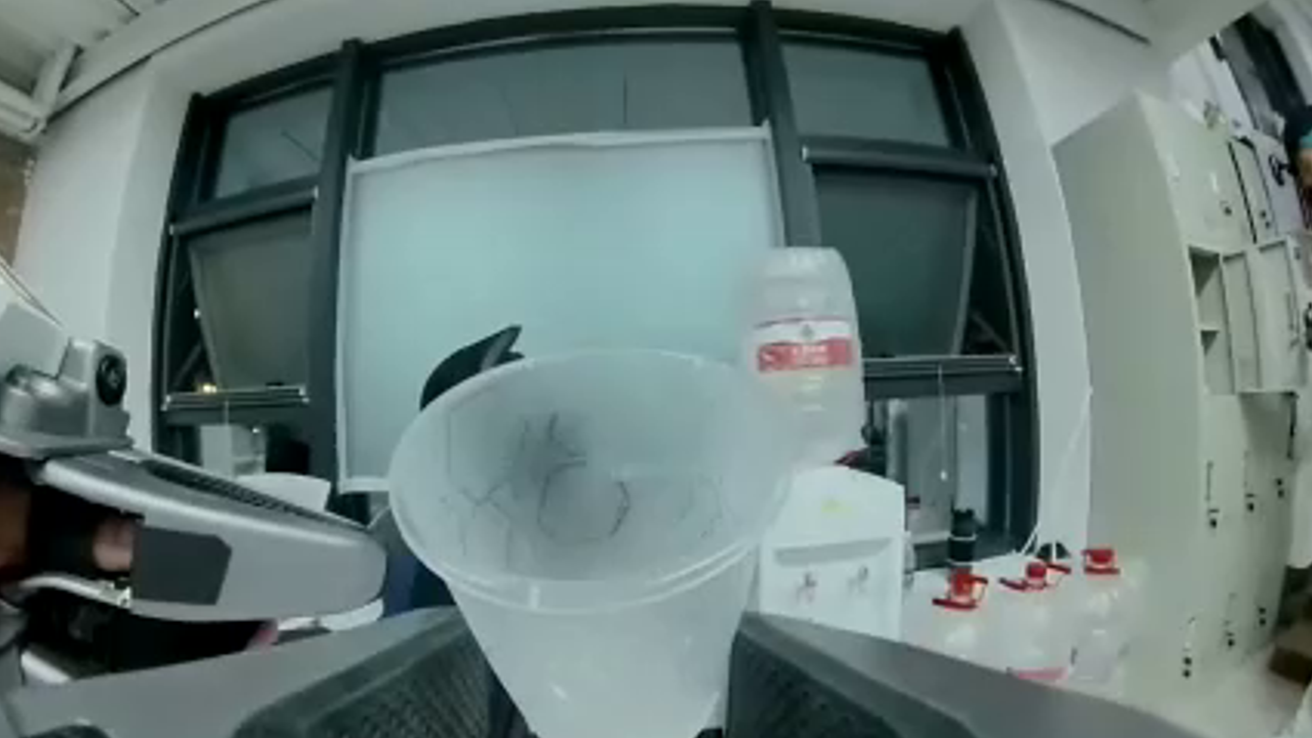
What is the longest measurement of the bottle at pixel (804,356)? 44.2 cm
Planning a pinch grasp: is the bottle at pixel (804,356) narrower than the 30 cm finger gap? yes
What's the camera's distance to the translucent plastic cup? 10.2 cm
What's the depth of the bottle at pixel (804,356) in this frame? 87.3 cm
